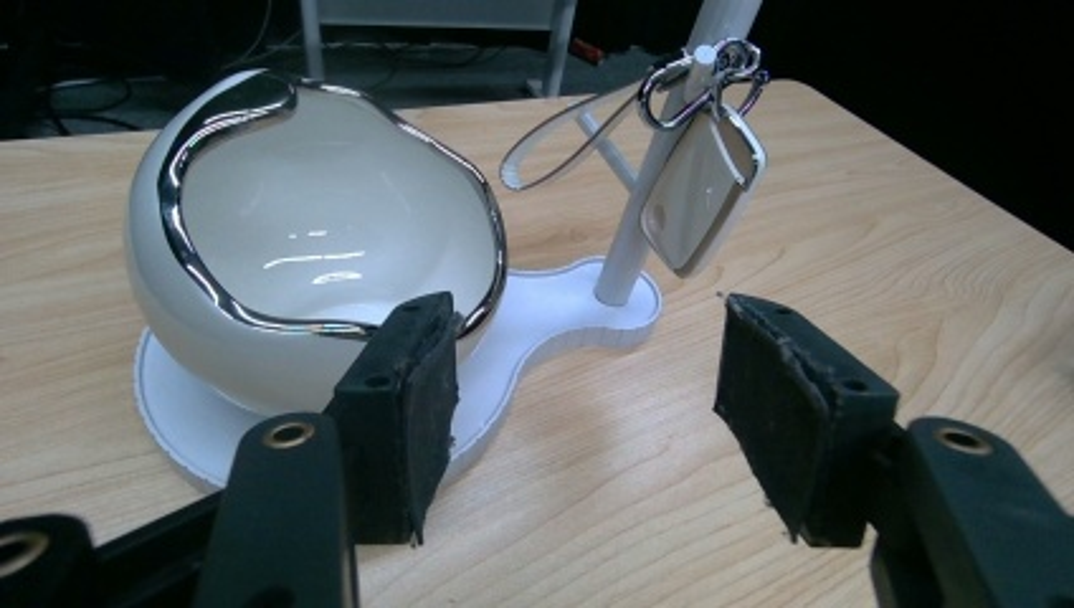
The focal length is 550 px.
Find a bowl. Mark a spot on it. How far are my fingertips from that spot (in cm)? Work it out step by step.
Where the fingertips would meet: at (584, 340), depth ≈ 11.4 cm
Bowl: at (310, 216), depth ≈ 24.9 cm
Forward = object depth - fingertip depth = 24.9 - 11.4 = 13.5 cm
Right of the fingertips ≈ -11.3 cm
Down from the fingertips ≈ -4.7 cm
Total distance = √(forward² + right² + down²) = √(13.5² + (-11.3)² + (-4.7)²) = 18.2 cm
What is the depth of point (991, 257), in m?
0.439
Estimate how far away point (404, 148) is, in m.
0.245
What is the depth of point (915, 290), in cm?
38.9
